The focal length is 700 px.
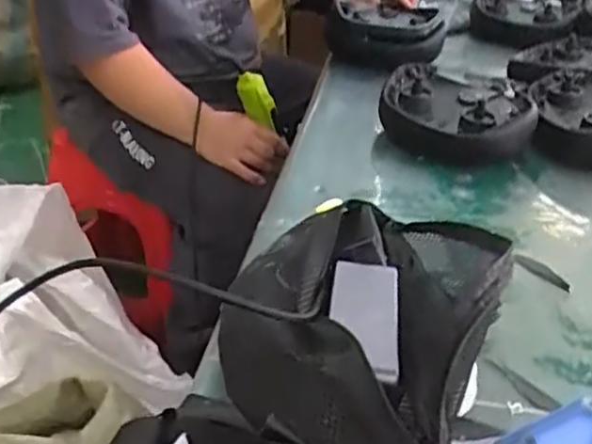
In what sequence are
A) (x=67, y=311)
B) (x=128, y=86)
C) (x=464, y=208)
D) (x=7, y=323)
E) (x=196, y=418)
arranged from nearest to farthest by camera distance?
1. (x=196, y=418)
2. (x=464, y=208)
3. (x=7, y=323)
4. (x=128, y=86)
5. (x=67, y=311)

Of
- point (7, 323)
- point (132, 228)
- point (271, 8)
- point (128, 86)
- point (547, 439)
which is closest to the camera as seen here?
point (547, 439)

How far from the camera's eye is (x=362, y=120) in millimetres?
927

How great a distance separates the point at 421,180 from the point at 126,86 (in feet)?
1.781

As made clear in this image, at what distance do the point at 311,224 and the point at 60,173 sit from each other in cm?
118.5

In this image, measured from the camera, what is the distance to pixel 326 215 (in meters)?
0.606

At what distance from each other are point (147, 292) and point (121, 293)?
0.068m

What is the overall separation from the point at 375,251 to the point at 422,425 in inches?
5.75

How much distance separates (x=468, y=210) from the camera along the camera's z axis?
2.487 ft

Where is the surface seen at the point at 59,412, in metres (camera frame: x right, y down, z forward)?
(-0.297, 0.240, 0.882)

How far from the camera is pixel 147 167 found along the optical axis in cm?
126.2

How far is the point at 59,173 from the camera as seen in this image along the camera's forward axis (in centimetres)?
164.5

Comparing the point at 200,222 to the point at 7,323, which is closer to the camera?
the point at 7,323

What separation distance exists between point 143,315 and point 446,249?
3.511 feet

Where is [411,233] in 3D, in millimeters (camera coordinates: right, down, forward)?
(105, 11, 639)

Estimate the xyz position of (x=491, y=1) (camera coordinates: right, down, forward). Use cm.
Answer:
(40.6, -45.8, 145.7)

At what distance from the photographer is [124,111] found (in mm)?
1186

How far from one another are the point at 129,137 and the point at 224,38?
1.148 ft

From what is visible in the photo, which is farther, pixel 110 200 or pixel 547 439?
pixel 110 200

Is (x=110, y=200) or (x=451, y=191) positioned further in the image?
(x=110, y=200)

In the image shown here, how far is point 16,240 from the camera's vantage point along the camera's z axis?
4.065ft

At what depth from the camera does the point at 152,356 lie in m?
1.307

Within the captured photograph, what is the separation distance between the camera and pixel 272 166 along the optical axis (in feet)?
3.700
